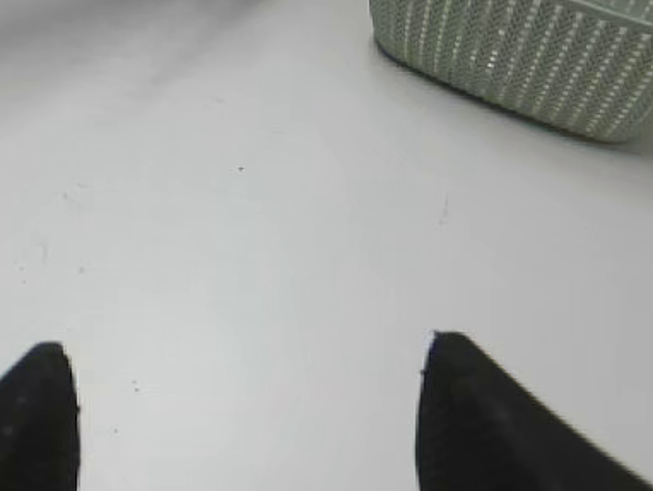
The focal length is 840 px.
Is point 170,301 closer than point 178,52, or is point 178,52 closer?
point 170,301

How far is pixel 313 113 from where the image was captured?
0.477 meters

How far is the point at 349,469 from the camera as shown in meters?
0.350

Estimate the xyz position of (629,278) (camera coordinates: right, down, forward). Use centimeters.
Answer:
(14.9, 1.6, 43.0)

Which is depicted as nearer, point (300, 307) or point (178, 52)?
point (300, 307)

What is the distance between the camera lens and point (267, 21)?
0.522 m

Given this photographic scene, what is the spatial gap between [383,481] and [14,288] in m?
0.188

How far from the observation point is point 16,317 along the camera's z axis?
374mm

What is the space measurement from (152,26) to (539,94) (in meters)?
0.232

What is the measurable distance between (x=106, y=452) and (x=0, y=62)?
252mm

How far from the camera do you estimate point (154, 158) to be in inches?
17.38

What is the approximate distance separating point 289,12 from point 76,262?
0.750 feet

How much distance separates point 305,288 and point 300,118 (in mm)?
116

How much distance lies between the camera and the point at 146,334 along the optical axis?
376mm

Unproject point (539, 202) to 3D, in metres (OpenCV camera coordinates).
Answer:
(0.112, -0.023, 0.454)

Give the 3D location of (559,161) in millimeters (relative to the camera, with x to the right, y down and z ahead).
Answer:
(128, -46, 475)

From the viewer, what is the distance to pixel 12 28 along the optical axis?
1.612ft

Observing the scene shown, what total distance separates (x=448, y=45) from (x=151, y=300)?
0.725ft

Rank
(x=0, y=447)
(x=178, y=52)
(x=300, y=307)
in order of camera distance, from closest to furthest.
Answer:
(x=0, y=447), (x=300, y=307), (x=178, y=52)

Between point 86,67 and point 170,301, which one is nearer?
point 170,301

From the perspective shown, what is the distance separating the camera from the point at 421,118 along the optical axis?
0.484 metres

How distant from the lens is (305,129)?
1.535 feet

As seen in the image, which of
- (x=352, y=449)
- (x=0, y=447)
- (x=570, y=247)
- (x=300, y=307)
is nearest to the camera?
(x=0, y=447)
